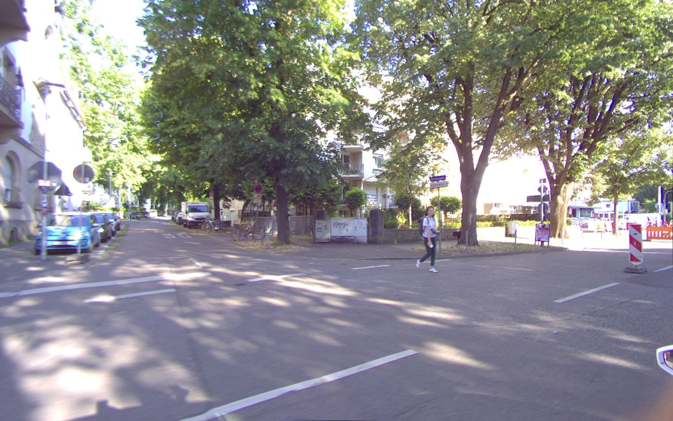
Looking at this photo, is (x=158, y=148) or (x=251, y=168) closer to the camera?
(x=251, y=168)

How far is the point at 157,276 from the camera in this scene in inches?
314

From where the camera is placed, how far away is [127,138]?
42.4m

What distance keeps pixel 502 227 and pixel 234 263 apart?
64.3ft

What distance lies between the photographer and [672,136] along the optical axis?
24.8m

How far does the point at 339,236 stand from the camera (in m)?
16.5

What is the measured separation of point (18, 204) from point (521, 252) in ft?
71.3

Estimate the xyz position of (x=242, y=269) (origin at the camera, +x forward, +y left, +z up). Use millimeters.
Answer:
(8929, 2502, -1407)

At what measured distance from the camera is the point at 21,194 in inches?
652

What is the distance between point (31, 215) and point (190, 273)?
15.7 meters

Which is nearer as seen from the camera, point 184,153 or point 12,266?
point 12,266

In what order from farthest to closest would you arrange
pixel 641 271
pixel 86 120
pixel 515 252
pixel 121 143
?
pixel 121 143, pixel 86 120, pixel 515 252, pixel 641 271

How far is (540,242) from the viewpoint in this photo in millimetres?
17181

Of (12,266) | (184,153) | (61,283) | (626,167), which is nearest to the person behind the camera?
(61,283)

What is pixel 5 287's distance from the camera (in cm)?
747

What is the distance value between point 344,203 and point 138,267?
81.8 ft

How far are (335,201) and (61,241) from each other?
17328 mm

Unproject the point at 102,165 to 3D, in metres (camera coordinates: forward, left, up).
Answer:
(39.51, 27.05, 5.20)

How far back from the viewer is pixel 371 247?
1368cm

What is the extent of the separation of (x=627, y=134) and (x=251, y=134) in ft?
88.1

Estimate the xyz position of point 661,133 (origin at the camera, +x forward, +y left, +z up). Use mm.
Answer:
(24012, -22467, 5347)

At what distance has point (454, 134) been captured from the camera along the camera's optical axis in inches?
685

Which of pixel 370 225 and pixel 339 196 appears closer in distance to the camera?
pixel 370 225
